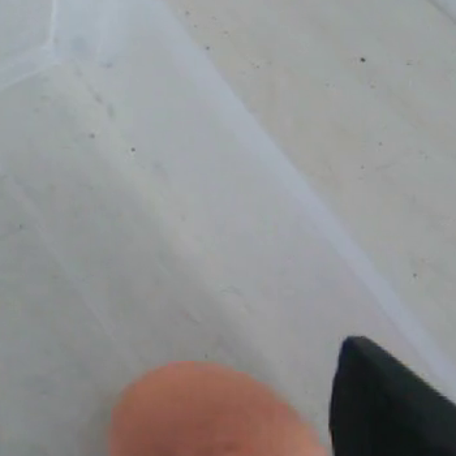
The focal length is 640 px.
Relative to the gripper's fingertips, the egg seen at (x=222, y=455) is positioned 0.4 in to the right, 0.9 in down and 0.2 in forward.
